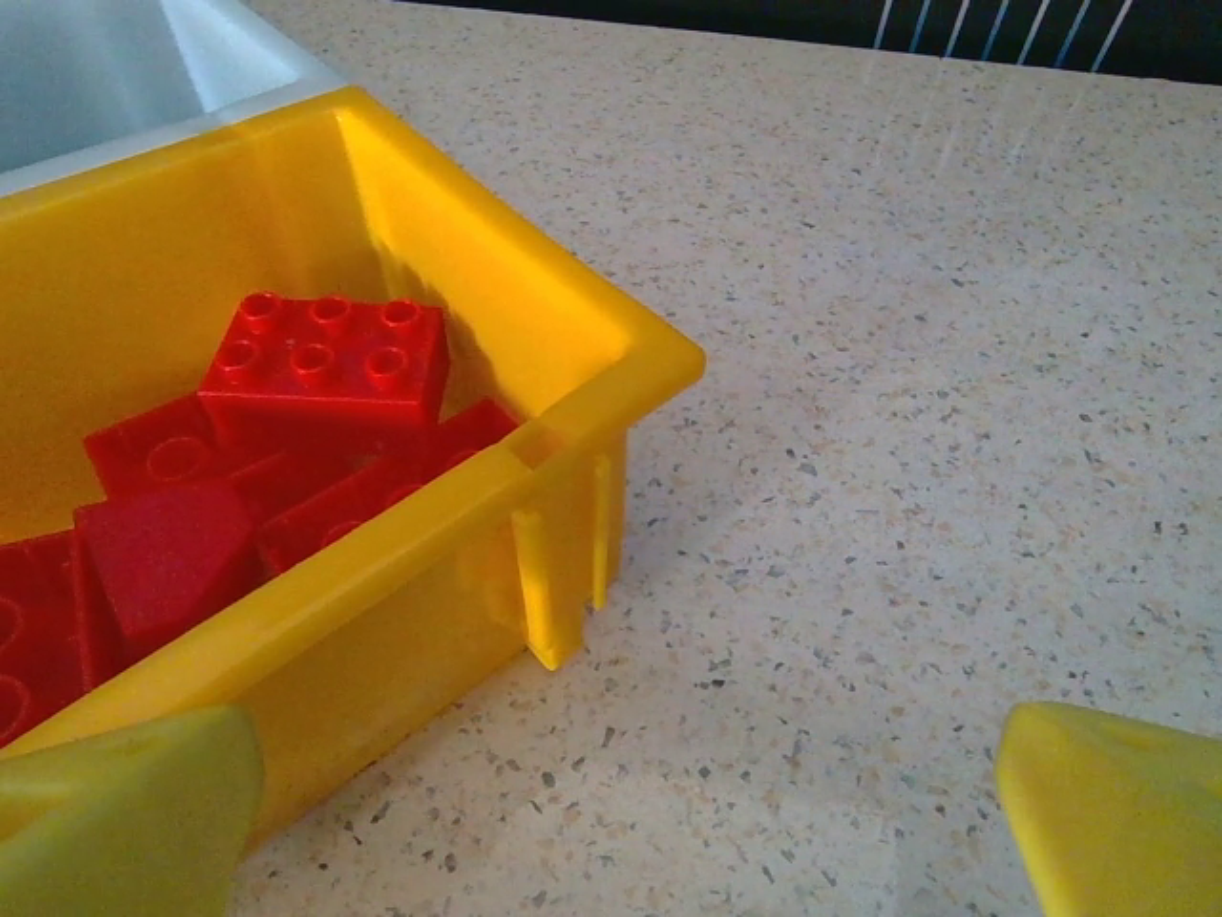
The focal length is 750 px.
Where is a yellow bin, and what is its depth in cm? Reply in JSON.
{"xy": [312, 199], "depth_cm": 17.7}
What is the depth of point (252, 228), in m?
0.17
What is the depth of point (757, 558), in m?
0.19
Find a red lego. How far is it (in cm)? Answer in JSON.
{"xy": [308, 373], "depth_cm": 15.9}
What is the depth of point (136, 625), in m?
0.13
